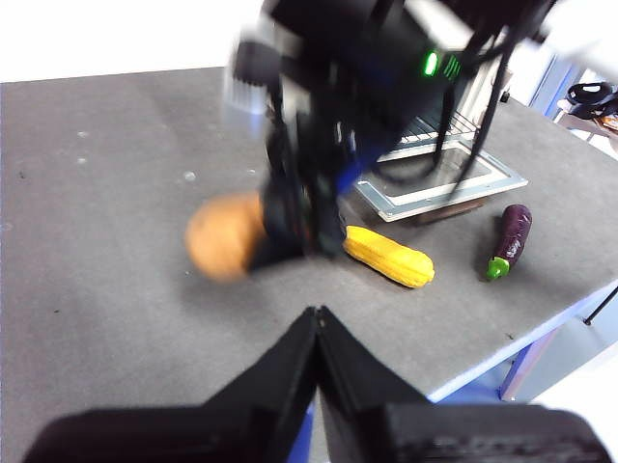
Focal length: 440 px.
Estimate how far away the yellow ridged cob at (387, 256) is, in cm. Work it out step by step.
True size ≈ 4.3 cm
Endpoints: (381, 272), (394, 241)
Size in pixels = √((394 - 381)² + (272 - 241)²) = 34 px
Depth = focal length × true size / size in pixels = 440 × 4.3 / 34 = 55.6 cm
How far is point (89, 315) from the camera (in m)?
0.446
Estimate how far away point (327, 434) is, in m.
0.107
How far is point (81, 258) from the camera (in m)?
0.498
